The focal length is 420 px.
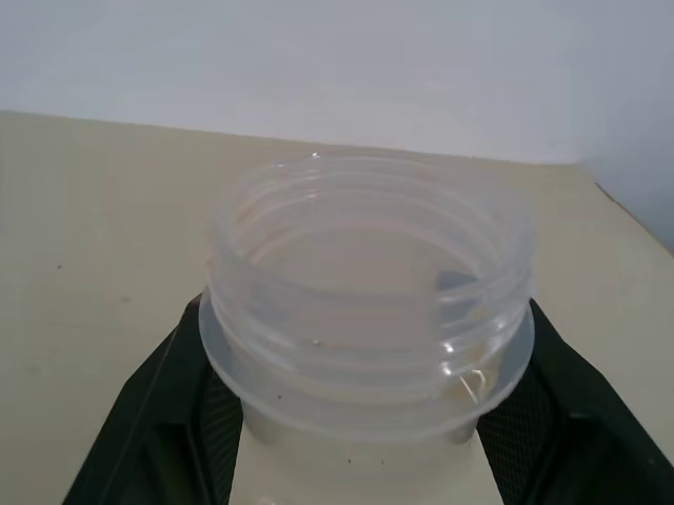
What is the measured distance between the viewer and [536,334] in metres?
0.070

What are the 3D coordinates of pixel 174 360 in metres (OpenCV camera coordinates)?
(-0.026, 0.018, 0.067)

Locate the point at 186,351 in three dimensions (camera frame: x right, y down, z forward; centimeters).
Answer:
(-2.3, 1.6, 6.7)

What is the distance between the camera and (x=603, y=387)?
0.067 metres

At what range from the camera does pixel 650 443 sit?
0.060 m

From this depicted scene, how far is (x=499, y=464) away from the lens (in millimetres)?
74

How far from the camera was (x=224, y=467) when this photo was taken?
2.79 inches

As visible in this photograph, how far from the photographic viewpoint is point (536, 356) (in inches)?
2.60

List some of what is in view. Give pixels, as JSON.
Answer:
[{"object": "emptied clear jar", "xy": [368, 285]}]

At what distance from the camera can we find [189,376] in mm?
64

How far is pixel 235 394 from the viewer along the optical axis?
0.069m
